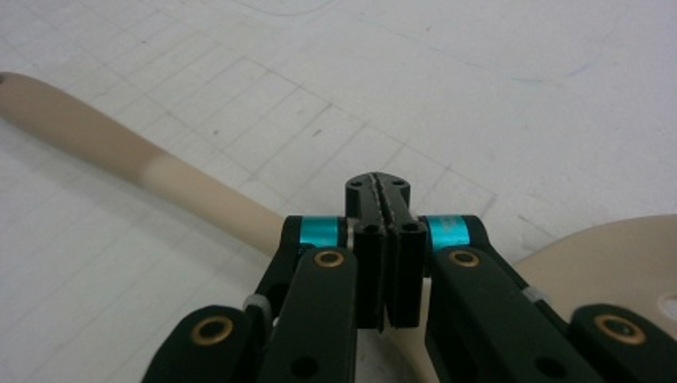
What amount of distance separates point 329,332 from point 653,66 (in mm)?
190

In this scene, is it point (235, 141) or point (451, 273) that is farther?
point (235, 141)

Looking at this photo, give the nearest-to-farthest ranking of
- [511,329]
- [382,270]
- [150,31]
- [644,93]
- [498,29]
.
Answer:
[511,329], [382,270], [644,93], [498,29], [150,31]

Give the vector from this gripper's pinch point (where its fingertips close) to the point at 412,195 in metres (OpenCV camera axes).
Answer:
(0.018, -0.005, 0.014)

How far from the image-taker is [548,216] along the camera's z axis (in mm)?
118

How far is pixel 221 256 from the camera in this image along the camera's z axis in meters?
0.119

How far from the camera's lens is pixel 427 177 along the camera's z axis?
13.0 centimetres

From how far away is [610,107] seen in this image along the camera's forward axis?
5.59 inches

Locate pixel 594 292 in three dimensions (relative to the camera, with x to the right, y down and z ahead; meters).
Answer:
(0.064, 0.026, 0.086)

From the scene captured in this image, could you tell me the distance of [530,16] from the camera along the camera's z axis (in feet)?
0.583

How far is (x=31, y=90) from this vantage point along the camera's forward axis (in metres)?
0.163

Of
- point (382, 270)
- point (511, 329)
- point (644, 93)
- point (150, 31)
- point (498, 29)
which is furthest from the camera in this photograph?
point (150, 31)

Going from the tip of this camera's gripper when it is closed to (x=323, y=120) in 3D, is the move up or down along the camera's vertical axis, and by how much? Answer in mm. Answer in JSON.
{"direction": "up", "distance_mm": 37}

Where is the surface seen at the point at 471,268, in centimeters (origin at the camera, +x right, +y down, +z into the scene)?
(2.4, 1.4, 6.3)

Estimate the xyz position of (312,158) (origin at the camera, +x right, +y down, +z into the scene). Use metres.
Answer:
(-0.010, -0.013, 0.138)

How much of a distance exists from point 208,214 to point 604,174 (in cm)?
14.4

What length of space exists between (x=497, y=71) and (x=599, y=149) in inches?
2.14

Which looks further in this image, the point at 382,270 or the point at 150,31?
the point at 150,31

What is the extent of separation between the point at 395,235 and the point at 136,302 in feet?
0.298

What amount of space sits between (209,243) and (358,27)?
0.133 meters

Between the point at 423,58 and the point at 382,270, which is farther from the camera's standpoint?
the point at 423,58

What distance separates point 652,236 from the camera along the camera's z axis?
0.302ft

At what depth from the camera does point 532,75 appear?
0.508ft

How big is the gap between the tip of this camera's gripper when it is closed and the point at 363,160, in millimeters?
30

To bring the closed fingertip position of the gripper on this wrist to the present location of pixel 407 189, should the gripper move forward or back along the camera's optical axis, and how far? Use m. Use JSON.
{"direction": "back", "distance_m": 0.022}

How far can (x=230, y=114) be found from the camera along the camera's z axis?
0.155m

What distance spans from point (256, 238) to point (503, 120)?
10.9 cm
